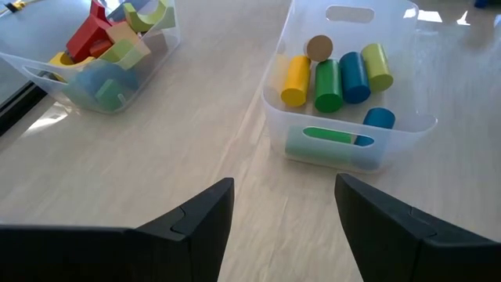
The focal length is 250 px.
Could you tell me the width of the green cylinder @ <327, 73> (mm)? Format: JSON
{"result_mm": 28}
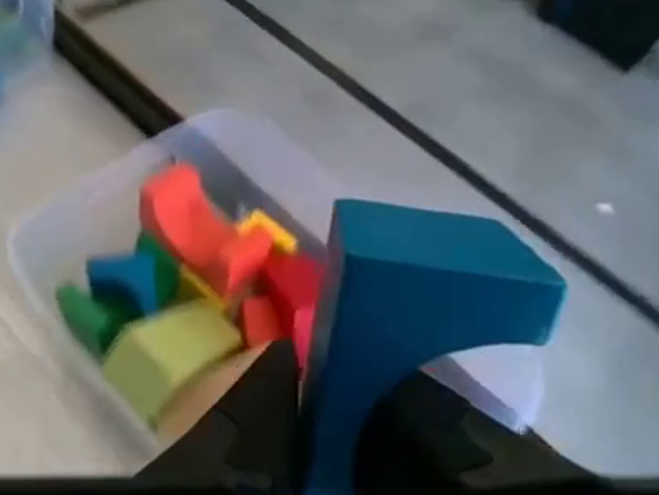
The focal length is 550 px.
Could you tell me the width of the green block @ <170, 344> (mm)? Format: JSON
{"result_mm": 32}
